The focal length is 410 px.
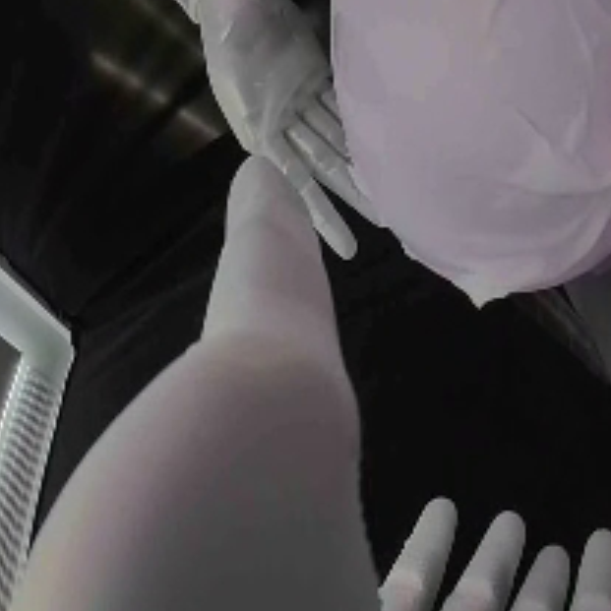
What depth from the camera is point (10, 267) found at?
4.201 ft

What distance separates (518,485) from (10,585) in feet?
4.25

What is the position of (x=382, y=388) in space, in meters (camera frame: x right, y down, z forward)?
(0.133, 0.112, 0.683)

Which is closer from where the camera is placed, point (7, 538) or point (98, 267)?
point (7, 538)

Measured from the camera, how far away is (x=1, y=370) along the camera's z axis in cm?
115.7

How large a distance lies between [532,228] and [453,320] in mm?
572

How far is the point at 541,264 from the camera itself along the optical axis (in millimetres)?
151

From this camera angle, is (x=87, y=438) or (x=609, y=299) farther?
(x=87, y=438)

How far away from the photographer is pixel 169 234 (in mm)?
1302

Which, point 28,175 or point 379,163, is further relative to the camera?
point 28,175

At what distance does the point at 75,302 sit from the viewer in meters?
1.41

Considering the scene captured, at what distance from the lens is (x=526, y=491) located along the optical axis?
18.41 inches

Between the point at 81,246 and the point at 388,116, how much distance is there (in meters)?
1.39

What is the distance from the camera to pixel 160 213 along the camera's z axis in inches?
49.74

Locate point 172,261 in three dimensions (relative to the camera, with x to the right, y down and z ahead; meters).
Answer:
(-0.428, -0.128, 1.291)

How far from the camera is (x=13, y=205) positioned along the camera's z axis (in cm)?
116.6

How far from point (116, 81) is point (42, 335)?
799 millimetres

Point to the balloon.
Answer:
(491,45)
